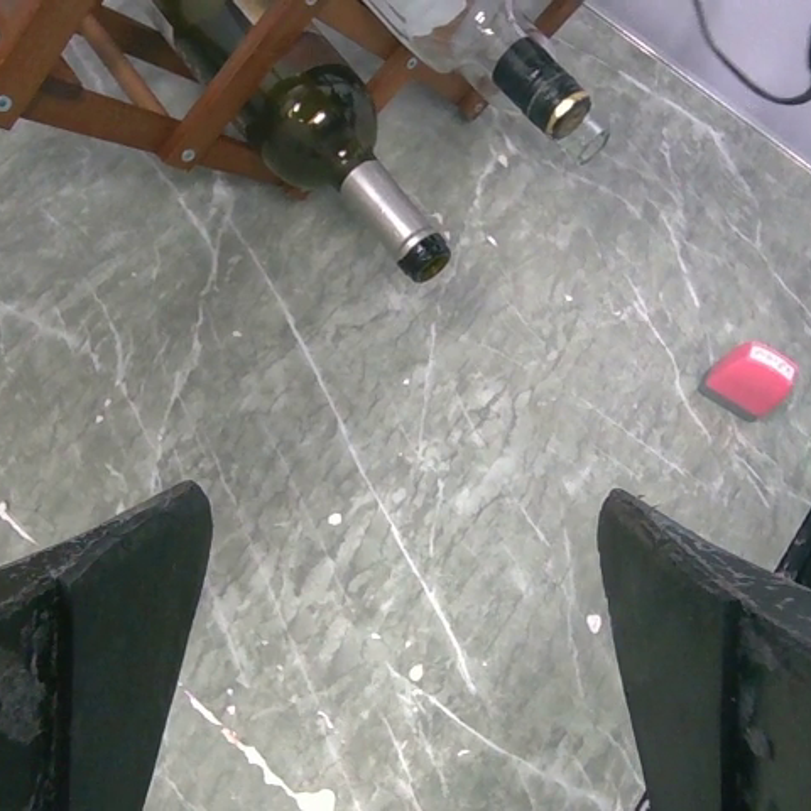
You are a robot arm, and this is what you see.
In the picture, does the wine rack seen at [19, 83] sit to the left or to the right of the jaws of the gripper?
Left
Is the wine bottle seen at [306, 119] too far for the gripper's fingertips, given they can travel 100 millimeters at most? True or false?
True
Does forward motion of 300 millimeters put the gripper's fingertips on the far side of the point level with the wine rack seen at [19, 83]? True or false?
True
